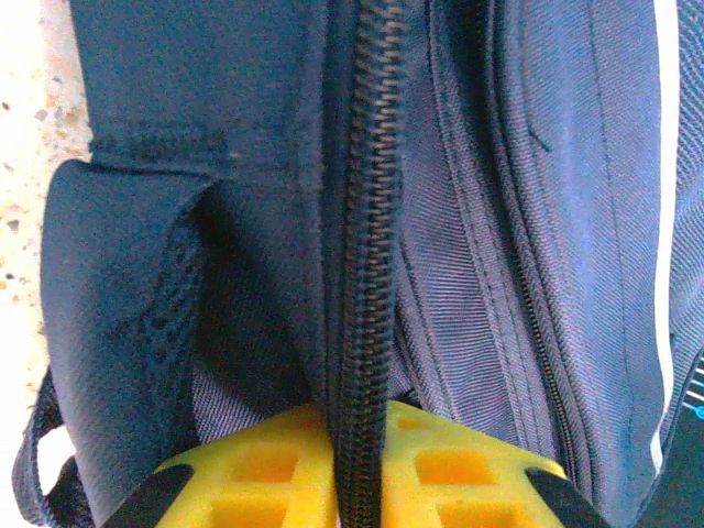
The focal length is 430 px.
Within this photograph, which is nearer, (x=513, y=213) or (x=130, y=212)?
(x=130, y=212)

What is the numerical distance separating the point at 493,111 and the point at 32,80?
0.090 m

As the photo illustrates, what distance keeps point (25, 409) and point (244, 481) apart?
0.070m

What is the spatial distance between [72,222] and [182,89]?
2.8 cm

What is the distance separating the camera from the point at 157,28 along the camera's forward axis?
6.5 centimetres

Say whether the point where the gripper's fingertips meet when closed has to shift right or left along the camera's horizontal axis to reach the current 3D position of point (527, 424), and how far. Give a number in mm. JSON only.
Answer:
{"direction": "right", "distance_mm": 47}

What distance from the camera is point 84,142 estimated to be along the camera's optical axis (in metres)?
0.089

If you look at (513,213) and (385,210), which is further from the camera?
(513,213)

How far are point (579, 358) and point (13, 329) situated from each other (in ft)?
0.432

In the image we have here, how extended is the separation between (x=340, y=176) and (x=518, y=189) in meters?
0.048

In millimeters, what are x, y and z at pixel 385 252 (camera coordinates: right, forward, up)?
(5, 62, 2)

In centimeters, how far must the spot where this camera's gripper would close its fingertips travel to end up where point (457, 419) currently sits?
2.8

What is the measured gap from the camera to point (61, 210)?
0.229ft

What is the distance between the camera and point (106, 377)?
0.067 metres

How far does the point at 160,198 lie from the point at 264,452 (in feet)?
0.146

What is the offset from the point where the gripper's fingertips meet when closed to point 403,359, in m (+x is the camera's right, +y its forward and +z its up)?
(0.010, 0.003, 0.013)

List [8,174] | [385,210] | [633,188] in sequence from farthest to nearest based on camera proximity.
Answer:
1. [633,188]
2. [8,174]
3. [385,210]

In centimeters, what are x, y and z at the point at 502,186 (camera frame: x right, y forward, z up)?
(3.3, 9.3, 1.7)

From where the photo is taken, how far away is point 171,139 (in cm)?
7.0

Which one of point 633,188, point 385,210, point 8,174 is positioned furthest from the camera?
point 633,188

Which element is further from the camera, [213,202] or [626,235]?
[626,235]

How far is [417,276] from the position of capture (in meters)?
0.092

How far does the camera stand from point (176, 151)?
0.071 m

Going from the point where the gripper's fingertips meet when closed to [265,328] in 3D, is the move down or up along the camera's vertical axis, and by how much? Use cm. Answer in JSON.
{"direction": "up", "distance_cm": 2.2}

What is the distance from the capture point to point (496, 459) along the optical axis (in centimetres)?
6.4

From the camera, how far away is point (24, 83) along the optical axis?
0.080m

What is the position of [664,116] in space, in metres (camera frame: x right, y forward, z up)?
(0.078, 0.105, 0.037)
